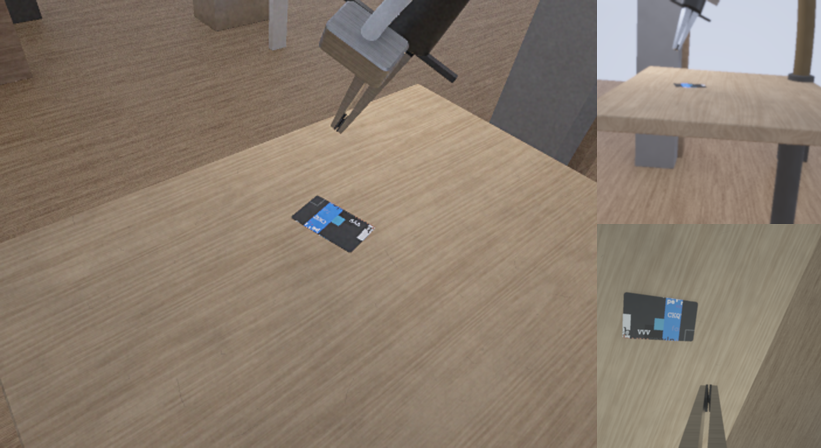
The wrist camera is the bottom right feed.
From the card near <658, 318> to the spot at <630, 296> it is 0.038 m.
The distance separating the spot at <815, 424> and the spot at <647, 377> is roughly 2.230 m.
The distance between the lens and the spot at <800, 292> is 1.272 m.
